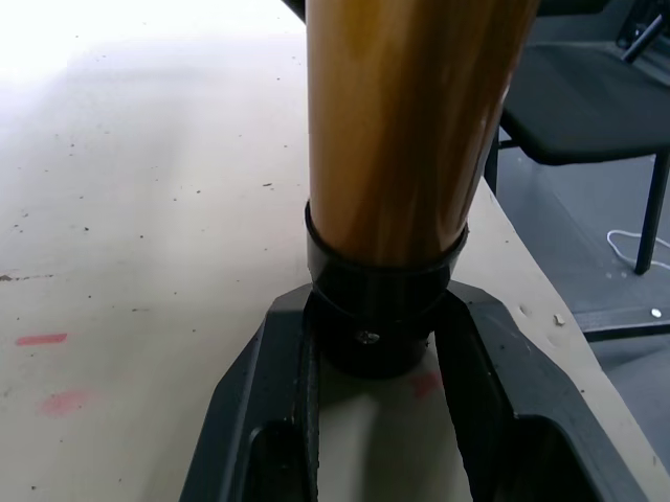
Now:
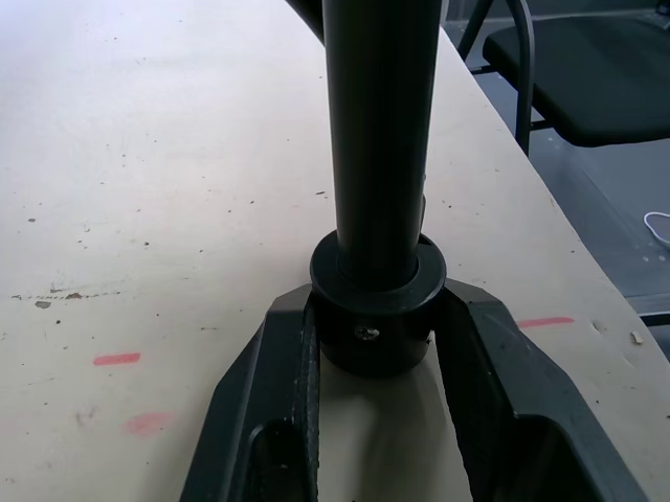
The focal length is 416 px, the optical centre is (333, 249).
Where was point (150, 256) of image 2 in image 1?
[88, 241]
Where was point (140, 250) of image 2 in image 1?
[79, 235]
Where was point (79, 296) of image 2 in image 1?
[8, 278]
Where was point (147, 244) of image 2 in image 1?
[86, 229]
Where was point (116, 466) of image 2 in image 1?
[27, 445]
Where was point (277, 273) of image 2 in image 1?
[216, 258]
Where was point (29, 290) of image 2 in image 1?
out of view
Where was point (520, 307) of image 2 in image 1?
hidden
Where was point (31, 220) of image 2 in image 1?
out of view
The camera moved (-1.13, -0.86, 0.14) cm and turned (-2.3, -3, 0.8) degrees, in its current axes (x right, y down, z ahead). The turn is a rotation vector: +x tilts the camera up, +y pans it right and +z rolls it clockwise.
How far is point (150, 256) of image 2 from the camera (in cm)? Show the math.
In image 1: (88, 241)
Lens distortion: small
Corrected for the turn = (88, 241) rotated by (2.3, 3, -0.8) degrees = (116, 228)
Shift in x = 116 - 150 = -34 px
Pixels from centre = 116 - 333 = -217 px
Depth = (focal length * move right - pixels from centre * move ahead) / shift = (416 * (-1.13) - (-217) * 0.14) / (-34) = (-470.08 - (-30.38)) / (-34) = -439.7 / (-34) = 12.9 cm
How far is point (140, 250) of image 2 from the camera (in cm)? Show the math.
In image 1: (79, 235)
Lens distortion: small
Corrected for the turn = (79, 235) rotated by (2.3, 3, -0.8) degrees = (107, 222)
Shift in x = 107 - 140 = -33 px
Pixels from centre = 107 - 333 = -226 px
Depth = (focal length * move right - pixels from centre * move ahead) / shift = (416 * (-1.13) - (-226) * 0.14) / (-33) = (-470.08 - (-31.64)) / (-33) = -438.44 / (-33) = 13.3 cm
